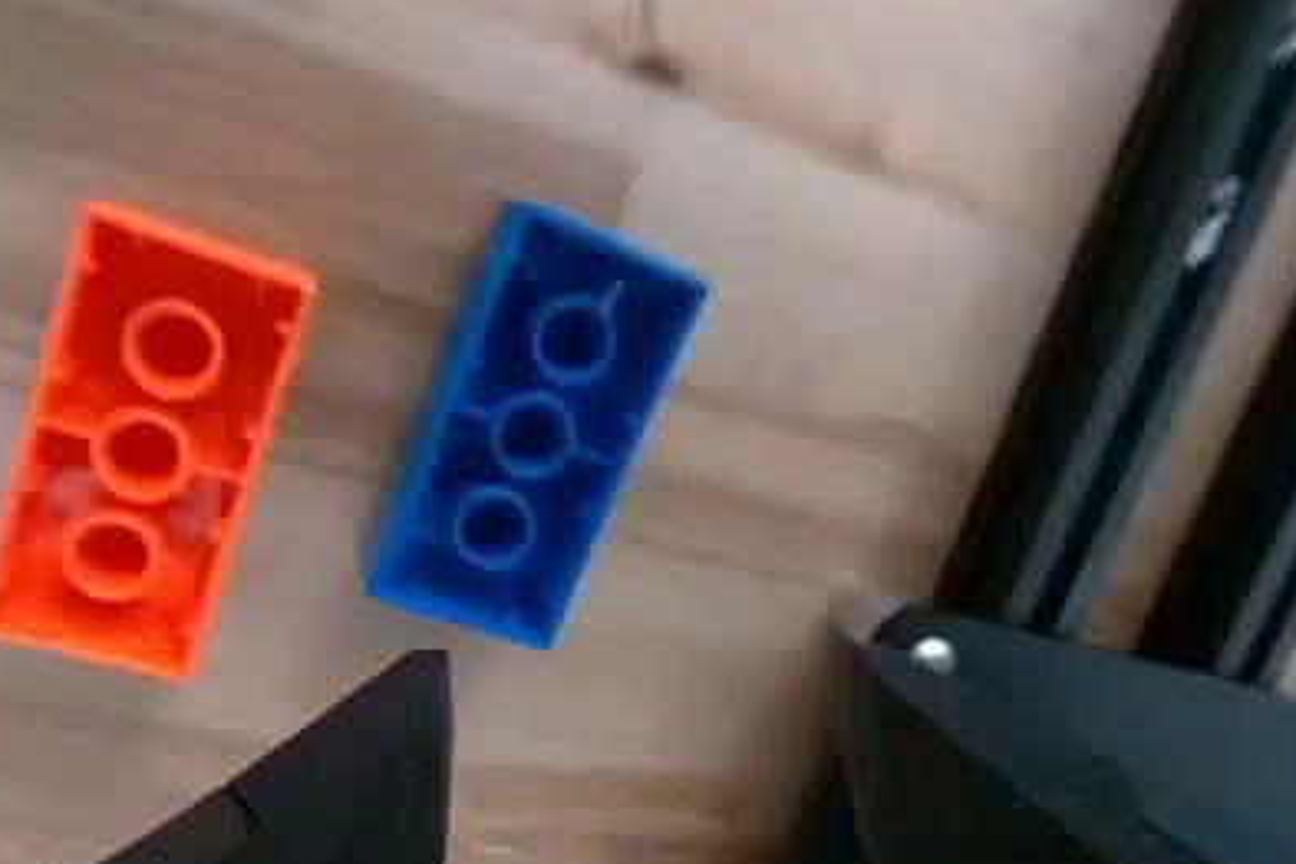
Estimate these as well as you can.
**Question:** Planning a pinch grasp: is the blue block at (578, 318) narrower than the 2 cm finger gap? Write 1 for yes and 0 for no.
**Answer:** 0

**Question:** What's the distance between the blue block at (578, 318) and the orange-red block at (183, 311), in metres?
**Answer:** 0.059

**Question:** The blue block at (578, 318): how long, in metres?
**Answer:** 0.066

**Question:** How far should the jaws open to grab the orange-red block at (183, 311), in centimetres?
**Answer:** 3.2

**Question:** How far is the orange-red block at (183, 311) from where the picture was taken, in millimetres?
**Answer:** 149

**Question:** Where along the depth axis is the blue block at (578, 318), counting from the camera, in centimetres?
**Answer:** 16.7

